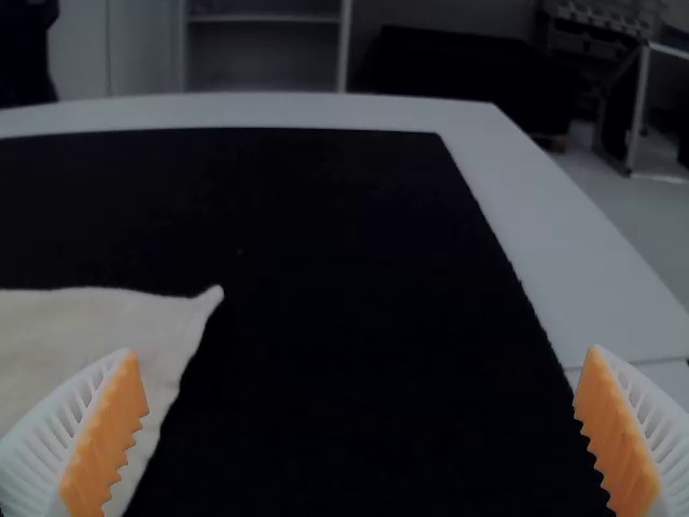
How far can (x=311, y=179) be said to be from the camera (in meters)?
0.69

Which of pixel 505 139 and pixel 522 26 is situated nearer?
pixel 505 139

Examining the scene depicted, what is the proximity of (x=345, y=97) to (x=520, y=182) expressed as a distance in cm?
43.6

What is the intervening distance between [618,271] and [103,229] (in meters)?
0.53

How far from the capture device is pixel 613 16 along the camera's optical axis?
3442mm

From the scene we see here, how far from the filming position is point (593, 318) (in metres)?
0.49

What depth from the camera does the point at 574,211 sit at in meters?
0.69

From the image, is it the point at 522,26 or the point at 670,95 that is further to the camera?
the point at 522,26

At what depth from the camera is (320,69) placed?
3782 mm

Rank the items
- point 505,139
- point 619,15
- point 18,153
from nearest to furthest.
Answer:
point 18,153
point 505,139
point 619,15

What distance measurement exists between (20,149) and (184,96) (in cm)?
36.6

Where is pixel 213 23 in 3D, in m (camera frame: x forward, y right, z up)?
(3.563, -0.925, 1.643)

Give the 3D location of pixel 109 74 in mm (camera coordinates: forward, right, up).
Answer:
(3310, -1549, 1241)

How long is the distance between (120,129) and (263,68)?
10.225ft

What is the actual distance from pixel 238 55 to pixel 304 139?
3.23 meters

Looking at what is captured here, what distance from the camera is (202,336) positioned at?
0.42 metres

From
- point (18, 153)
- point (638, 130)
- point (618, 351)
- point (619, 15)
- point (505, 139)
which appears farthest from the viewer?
point (619, 15)

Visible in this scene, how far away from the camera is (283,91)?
360.7 centimetres

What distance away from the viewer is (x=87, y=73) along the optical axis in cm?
328.7

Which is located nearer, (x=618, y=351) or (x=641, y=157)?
(x=618, y=351)

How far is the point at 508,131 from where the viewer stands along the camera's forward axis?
0.96 meters

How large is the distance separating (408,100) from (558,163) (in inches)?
84.64

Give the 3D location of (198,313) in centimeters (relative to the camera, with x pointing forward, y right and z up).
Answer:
(42.1, -11.2, -3.2)
